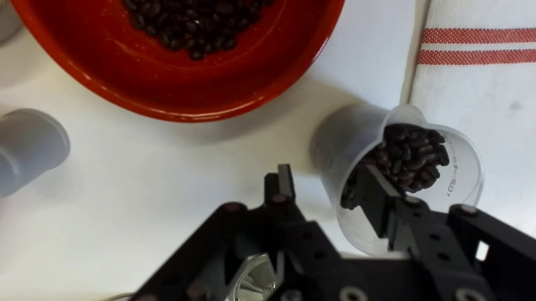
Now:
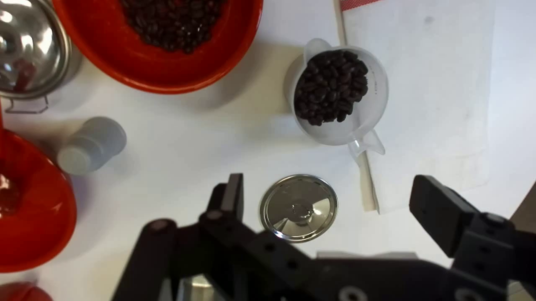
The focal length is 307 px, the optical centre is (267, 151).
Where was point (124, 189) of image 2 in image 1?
[47, 219]
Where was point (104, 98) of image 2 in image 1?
[48, 86]
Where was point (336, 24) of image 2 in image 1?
[403, 76]
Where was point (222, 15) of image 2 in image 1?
[260, 21]
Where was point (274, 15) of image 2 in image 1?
[330, 42]
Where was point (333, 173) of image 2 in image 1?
hidden
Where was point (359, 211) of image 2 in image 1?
out of view
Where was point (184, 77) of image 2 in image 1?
[180, 96]
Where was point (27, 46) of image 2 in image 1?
out of view
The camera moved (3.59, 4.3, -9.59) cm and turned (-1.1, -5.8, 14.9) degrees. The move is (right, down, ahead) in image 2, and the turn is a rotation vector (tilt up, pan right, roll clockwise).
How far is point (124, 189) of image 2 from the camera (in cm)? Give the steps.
In image 1: (47, 219)
Lens distortion: small
Corrected for the turn = (47, 219) rotated by (1.1, 5.8, -14.9) degrees = (114, 256)
Parallax in y = 256 - 189 = 67 px
Pixels from centre = 256 - 151 = 105 px
Depth = (focal length * move down - pixels from centre * move ahead) / parallax = (307 * 4.3 - 105 * (-9.59)) / 67 = (1320.1 - (-1006.95)) / 67 = 2327.05 / 67 = 34.7 cm
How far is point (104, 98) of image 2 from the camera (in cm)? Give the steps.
In image 1: (48, 86)
Lens distortion: small
Corrected for the turn = (48, 86) rotated by (1.1, 5.8, -14.9) degrees = (82, 135)
Parallax in y = 135 - 98 = 37 px
Pixels from centre = 135 - 151 = -16 px
Depth = (focal length * move down - pixels from centre * move ahead) / parallax = (307 * 4.3 - (-16) * (-9.59)) / 37 = (1320.1 - 153.44) / 37 = 1166.66 / 37 = 31.5 cm
